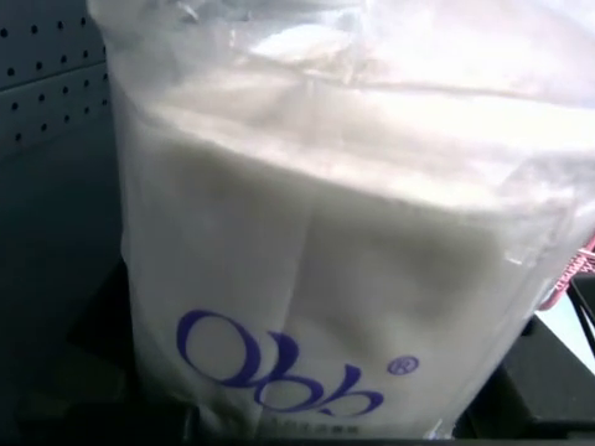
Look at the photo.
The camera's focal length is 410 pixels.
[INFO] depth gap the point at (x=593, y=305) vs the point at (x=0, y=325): 34.9 cm
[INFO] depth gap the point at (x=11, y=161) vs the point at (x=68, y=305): 7.7 cm
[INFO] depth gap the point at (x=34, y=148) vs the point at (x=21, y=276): 9.5 cm
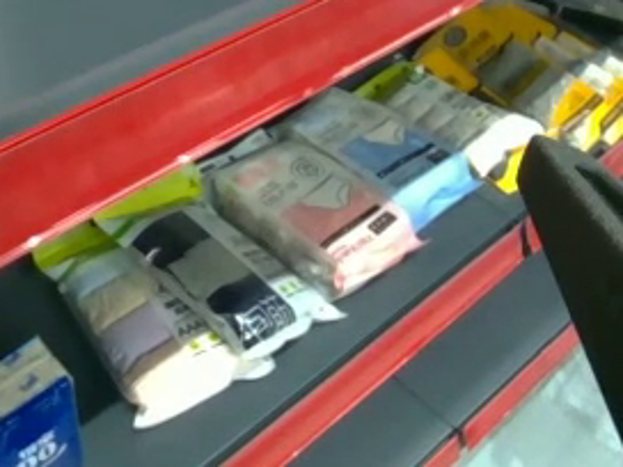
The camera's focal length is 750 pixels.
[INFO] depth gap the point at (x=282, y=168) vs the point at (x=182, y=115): 52.5 cm
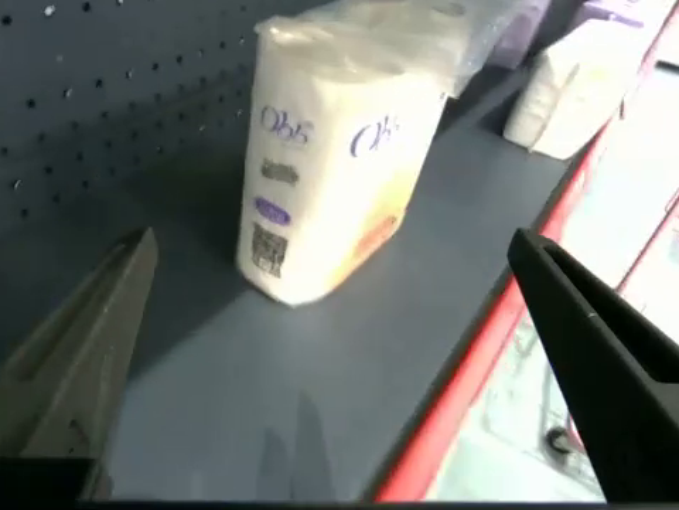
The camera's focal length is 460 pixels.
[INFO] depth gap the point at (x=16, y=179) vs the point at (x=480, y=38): 4.6 cm
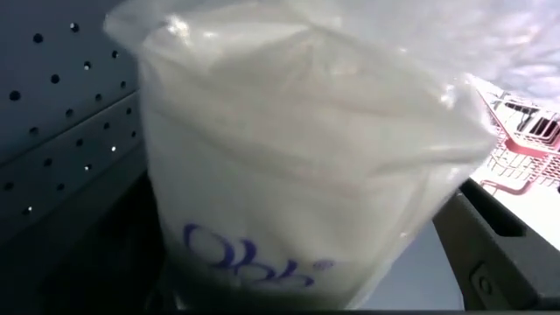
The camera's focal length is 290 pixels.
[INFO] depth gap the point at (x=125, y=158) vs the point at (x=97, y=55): 5.0 cm
